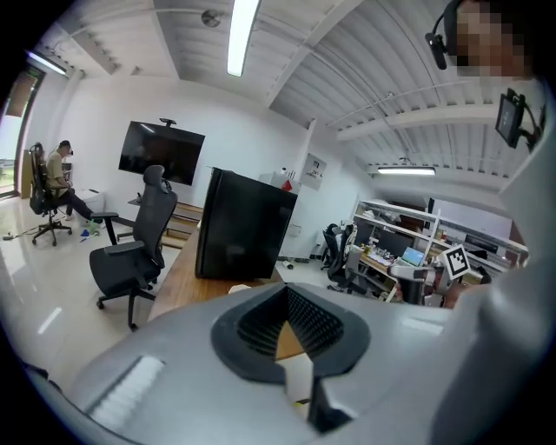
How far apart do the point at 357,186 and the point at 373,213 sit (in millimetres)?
912

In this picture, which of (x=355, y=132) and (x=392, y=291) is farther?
(x=355, y=132)

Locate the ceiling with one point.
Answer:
(347,79)

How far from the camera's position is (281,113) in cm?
203.2

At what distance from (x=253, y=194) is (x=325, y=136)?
99.33 inches

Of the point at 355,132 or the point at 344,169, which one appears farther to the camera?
the point at 344,169

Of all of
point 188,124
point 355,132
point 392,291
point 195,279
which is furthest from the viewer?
point 355,132

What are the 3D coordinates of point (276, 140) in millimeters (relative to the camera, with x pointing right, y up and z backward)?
(-54, 1436, -2129)

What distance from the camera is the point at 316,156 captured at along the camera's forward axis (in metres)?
2.263

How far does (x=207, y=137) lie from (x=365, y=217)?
376.1 cm

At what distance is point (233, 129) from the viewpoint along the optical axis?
1830 mm

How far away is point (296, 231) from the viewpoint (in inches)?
97.74

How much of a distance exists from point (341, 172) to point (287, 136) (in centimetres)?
152.9

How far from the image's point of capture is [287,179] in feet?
5.853

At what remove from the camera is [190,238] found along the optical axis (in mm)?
810

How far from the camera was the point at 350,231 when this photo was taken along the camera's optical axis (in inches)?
61.02

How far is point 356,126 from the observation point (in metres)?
1.853

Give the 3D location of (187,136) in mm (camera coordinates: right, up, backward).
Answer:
(-1201, 1103, -1322)
